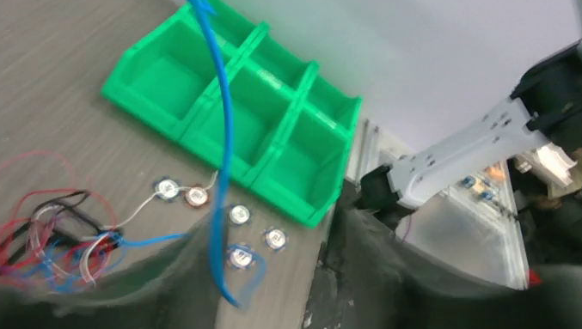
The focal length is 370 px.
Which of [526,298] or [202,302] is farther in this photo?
[202,302]

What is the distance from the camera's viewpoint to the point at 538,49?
0.676m

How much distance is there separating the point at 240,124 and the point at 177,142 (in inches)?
5.69

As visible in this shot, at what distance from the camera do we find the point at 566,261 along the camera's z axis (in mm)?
2284

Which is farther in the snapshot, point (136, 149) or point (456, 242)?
point (456, 242)

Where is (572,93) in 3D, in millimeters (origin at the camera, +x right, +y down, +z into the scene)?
(307, -78, 394)

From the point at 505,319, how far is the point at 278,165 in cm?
61.1

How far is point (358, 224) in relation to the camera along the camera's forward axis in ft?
0.392

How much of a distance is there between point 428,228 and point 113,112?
0.639 m

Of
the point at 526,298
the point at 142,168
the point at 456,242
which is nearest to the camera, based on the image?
the point at 526,298

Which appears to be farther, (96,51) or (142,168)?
(96,51)

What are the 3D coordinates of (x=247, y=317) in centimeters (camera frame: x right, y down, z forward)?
(-5.7, 20.0, 48.2)

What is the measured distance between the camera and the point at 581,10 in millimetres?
321

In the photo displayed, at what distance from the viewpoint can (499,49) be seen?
69.2 cm

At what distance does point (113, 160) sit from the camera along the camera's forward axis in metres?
0.498

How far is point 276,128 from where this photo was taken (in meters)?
0.596

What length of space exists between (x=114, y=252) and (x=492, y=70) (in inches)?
28.72

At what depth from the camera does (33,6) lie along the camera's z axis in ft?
1.829

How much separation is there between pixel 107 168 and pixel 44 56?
0.632ft

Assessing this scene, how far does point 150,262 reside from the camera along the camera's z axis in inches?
3.55

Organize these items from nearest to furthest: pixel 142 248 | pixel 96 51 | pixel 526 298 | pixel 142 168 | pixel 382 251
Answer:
pixel 526 298 < pixel 382 251 < pixel 142 248 < pixel 142 168 < pixel 96 51

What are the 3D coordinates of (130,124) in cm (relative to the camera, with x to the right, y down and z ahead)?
(-23.1, -5.7, 53.9)

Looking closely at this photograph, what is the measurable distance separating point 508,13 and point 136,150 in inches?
26.08
